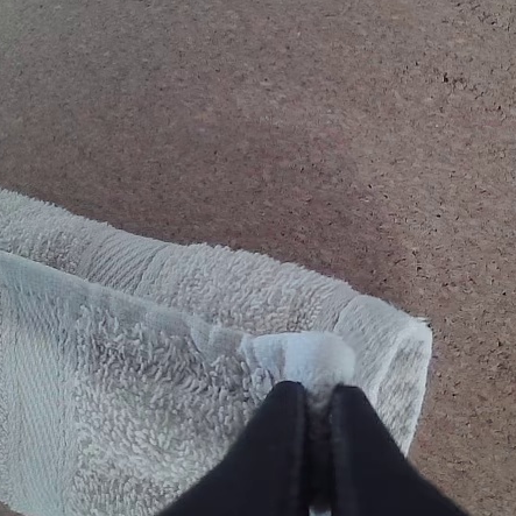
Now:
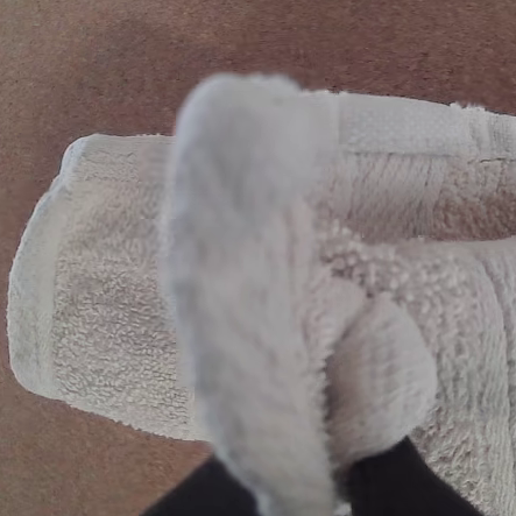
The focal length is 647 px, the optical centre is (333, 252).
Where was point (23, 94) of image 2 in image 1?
[46, 18]
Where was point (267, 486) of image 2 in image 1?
on the gripper
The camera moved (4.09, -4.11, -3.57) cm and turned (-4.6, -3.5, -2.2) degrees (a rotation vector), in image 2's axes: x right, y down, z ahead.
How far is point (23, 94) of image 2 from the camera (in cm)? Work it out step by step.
In image 1: (46, 18)
Lens distortion: too large to triangulate
Depth ≈ 23.9 cm
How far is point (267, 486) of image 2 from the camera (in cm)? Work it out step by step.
In image 1: it moves with the camera, so can't triangulate
Depth ≈ 6.0 cm
